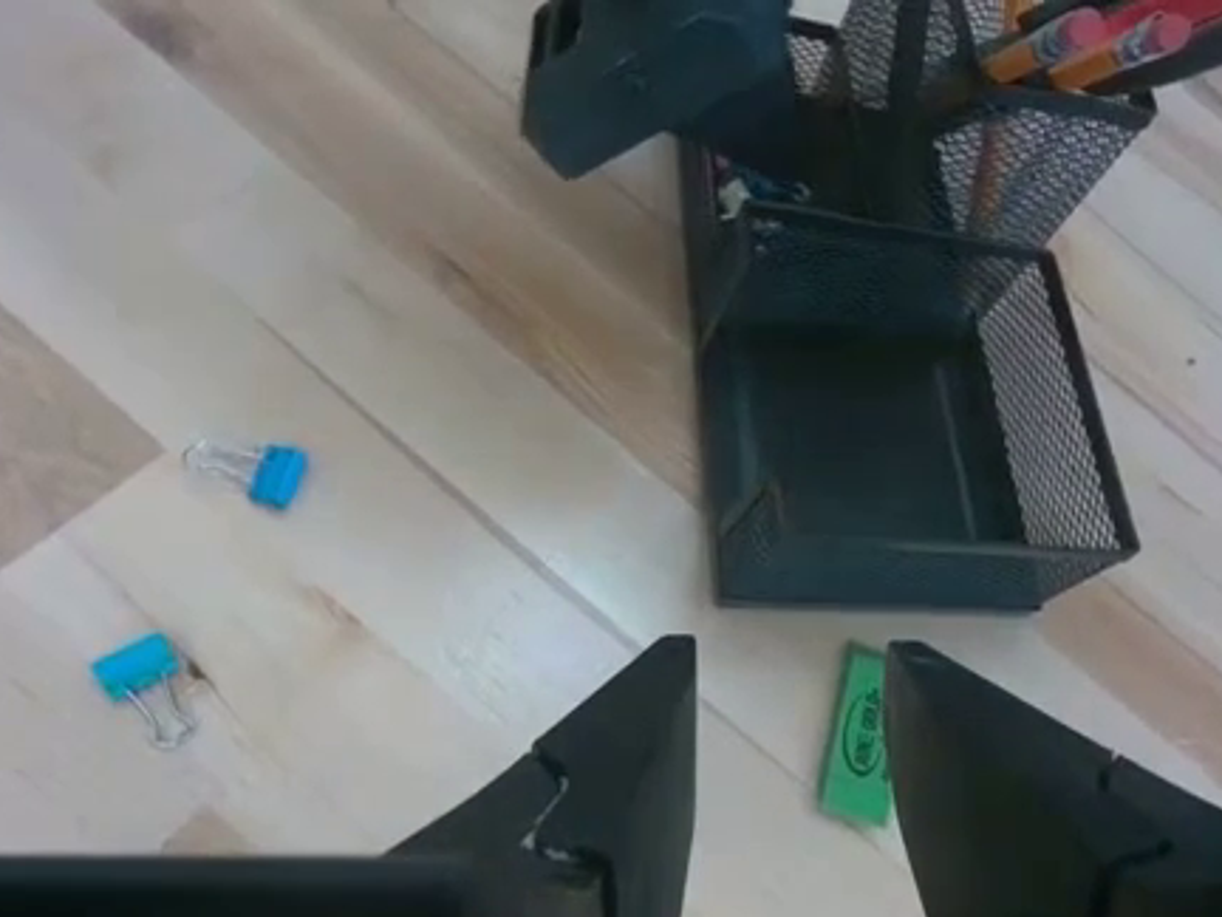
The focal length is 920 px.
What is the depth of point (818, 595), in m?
0.259
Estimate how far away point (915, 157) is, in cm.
28.9
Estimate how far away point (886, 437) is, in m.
0.300
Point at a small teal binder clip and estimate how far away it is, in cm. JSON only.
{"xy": [142, 666], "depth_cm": 20.9}
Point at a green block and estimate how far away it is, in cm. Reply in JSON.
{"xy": [858, 788], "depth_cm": 24.6}
